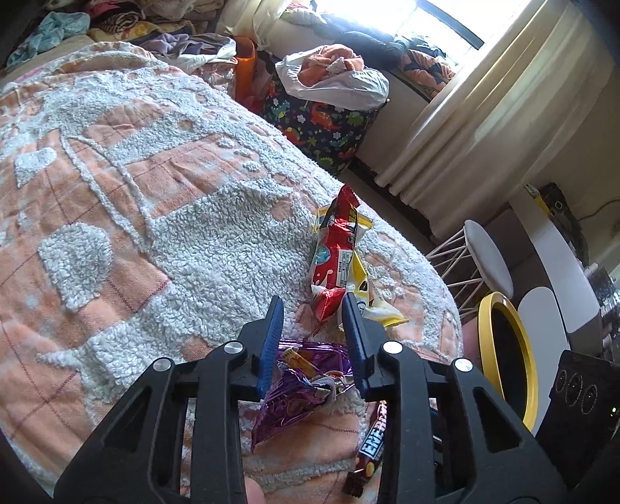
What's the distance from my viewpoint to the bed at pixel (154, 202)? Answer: About 126 millimetres.
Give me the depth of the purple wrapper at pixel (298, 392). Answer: About 87 millimetres.
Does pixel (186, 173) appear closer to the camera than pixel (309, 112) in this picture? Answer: Yes.
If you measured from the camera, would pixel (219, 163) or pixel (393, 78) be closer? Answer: Pixel (219, 163).
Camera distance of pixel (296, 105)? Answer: About 843 millimetres.
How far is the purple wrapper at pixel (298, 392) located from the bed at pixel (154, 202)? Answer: About 134 millimetres.
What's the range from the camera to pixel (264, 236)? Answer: About 164 millimetres.
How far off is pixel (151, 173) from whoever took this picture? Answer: About 135 millimetres.
